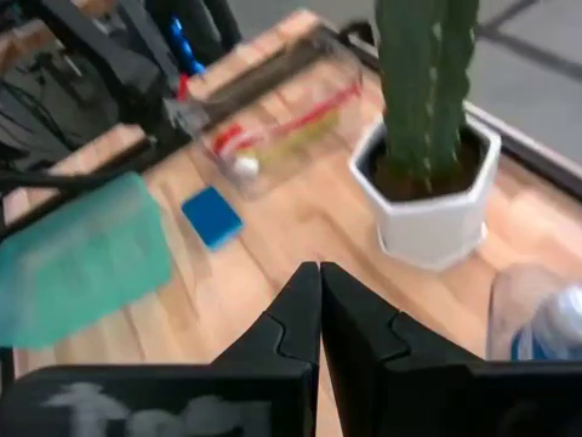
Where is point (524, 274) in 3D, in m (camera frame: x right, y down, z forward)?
(0.255, 0.061, 0.430)

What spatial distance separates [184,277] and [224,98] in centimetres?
36.0

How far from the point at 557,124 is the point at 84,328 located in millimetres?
1697

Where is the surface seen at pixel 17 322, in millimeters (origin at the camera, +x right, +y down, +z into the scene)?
(-391, 148, 558)

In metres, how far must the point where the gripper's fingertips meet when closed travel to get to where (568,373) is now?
0.075

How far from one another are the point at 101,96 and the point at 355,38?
7.105 feet

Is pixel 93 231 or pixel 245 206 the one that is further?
pixel 93 231

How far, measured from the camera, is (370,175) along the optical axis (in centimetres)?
40.6

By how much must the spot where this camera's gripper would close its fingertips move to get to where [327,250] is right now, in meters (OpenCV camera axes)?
(0.038, 0.024, 0.409)

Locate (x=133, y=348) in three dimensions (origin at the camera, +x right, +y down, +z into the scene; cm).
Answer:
(-20.8, 17.3, 52.2)

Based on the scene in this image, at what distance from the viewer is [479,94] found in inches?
66.93

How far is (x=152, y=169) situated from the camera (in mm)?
721

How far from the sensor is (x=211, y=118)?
724 millimetres

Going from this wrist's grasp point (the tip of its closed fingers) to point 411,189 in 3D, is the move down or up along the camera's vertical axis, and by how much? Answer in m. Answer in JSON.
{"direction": "up", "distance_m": 0.046}

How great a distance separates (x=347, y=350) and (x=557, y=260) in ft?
1.469

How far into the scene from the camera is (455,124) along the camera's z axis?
33.1 centimetres

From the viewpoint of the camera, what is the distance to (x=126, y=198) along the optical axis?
25.88 inches

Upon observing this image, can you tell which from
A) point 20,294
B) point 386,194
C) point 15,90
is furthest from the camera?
point 15,90

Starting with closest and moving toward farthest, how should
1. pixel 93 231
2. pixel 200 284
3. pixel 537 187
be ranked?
pixel 537 187 < pixel 200 284 < pixel 93 231

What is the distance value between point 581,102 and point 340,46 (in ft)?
4.313

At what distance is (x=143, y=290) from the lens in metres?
0.568

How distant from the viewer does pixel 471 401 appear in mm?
38

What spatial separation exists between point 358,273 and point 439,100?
24.7cm

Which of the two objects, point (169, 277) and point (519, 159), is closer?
point (519, 159)

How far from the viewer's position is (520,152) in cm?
50.4

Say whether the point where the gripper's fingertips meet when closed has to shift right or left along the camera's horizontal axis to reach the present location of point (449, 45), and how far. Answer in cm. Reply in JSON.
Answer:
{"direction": "right", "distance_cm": 10.0}

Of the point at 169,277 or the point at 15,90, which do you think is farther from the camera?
the point at 15,90
